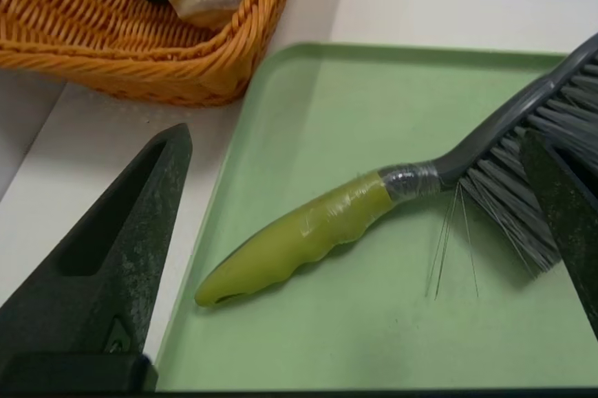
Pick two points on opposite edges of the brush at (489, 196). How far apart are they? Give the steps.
Real span ≈ 7.5 cm
Edge pixels: (459, 144), (533, 272)
Apparent span = sqrt((533 - 459)^2 + (272 - 144)^2) = 148 px
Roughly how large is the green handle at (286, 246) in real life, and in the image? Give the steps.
Real span ≈ 11.6 cm
Edge pixels: (195, 298), (386, 190)
Apparent span = sqrt((386 - 195)^2 + (298 - 190)^2) = 219 px
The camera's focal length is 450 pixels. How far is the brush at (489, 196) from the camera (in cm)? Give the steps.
Distance from the camera = focal length * real span / apparent span = 450 * 7.5 / 148 = 22.8 cm
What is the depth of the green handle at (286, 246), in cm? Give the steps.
Distance from the camera = focal length * real span / apparent span = 450 * 11.6 / 219 = 23.8 cm
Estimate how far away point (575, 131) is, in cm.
20.9
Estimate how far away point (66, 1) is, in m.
0.317
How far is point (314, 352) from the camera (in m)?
0.228
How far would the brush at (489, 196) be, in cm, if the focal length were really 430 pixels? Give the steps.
Distance from the camera = focal length * real span / apparent span = 430 * 7.5 / 148 = 21.8 cm
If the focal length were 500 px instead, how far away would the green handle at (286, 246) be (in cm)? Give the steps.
Distance from the camera = focal length * real span / apparent span = 500 * 11.6 / 219 = 26.5 cm
